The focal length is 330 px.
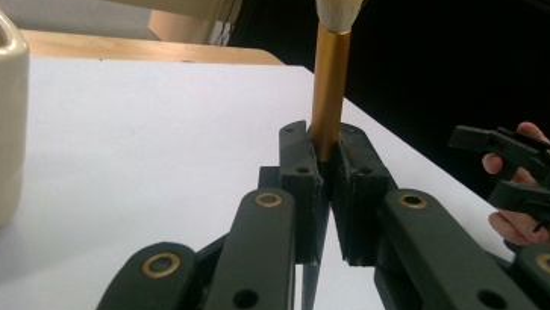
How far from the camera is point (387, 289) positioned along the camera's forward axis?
0.07 meters

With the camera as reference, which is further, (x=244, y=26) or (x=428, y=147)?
(x=244, y=26)

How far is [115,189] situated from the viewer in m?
0.24

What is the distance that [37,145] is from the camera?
0.24 meters

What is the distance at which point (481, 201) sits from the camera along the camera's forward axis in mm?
484

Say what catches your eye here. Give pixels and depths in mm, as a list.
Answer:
- makeup brush (329,94): 90 mm

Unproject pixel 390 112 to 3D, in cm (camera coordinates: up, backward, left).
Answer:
(15.8, -120.5, -43.0)

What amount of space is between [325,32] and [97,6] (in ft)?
8.25

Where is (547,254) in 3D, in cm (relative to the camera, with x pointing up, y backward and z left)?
(-1.8, -5.7, -4.9)

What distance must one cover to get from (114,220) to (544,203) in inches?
13.60

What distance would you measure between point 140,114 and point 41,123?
0.08 metres

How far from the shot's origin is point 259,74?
52.4cm

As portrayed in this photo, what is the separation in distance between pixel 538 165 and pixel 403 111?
916 millimetres

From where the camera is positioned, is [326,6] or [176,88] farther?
[176,88]

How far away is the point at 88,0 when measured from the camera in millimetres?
2140

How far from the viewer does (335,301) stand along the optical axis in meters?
0.24

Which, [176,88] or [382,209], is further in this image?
[176,88]

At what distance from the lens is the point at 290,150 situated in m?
0.09
